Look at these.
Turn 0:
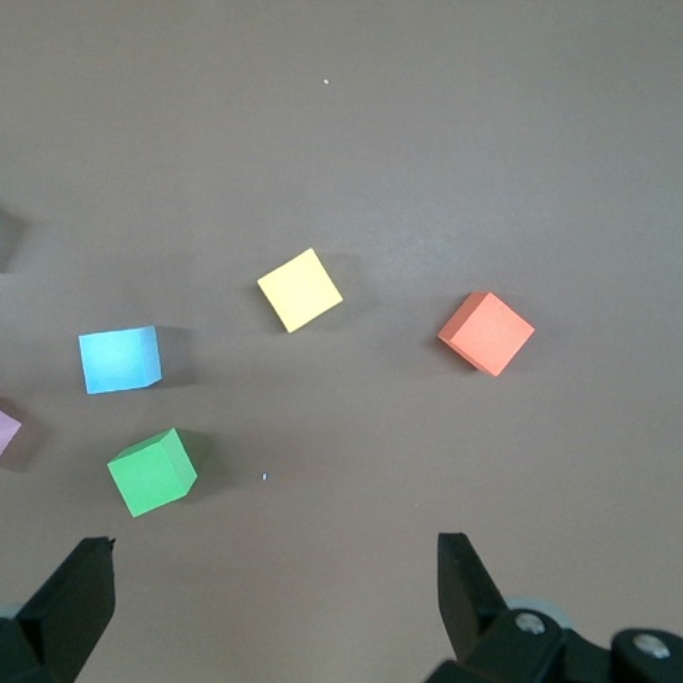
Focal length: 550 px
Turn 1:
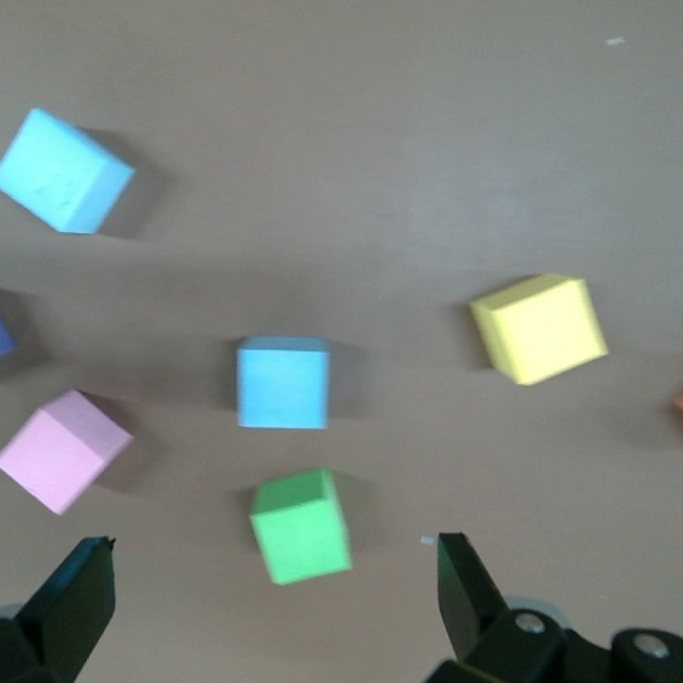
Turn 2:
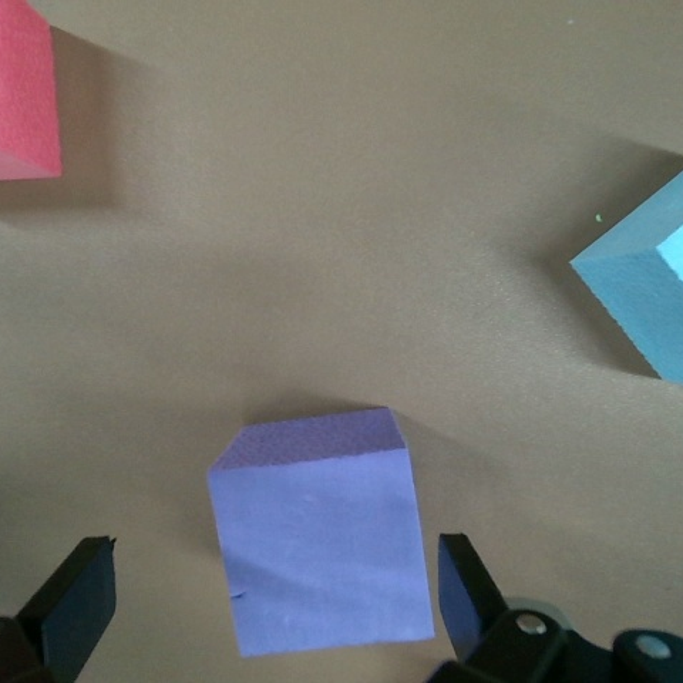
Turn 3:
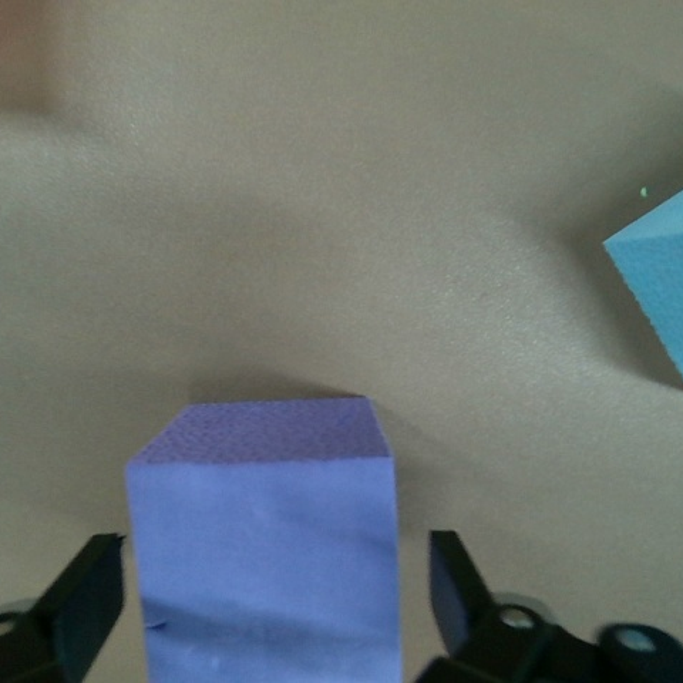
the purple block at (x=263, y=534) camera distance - 0.118 m
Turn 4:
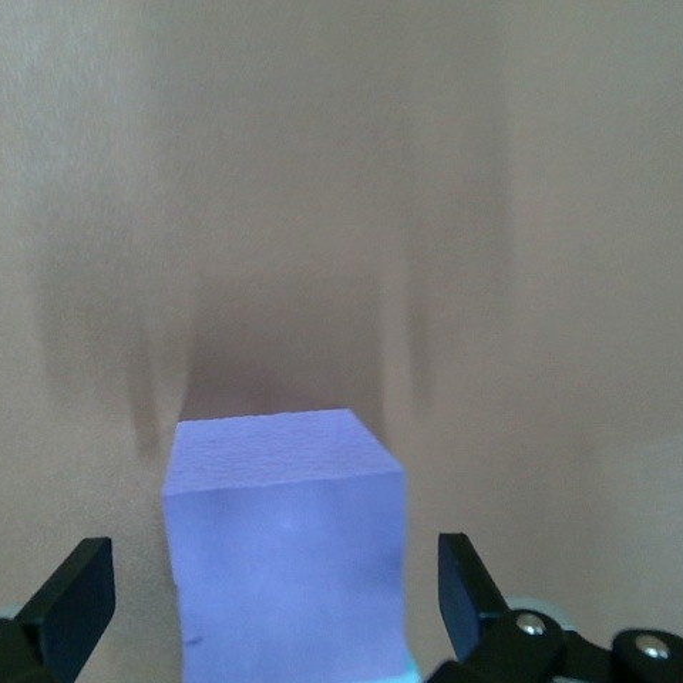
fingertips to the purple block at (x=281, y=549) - 0.036 m
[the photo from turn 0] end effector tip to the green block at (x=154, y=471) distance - 0.419 m
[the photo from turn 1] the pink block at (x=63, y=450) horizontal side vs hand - left
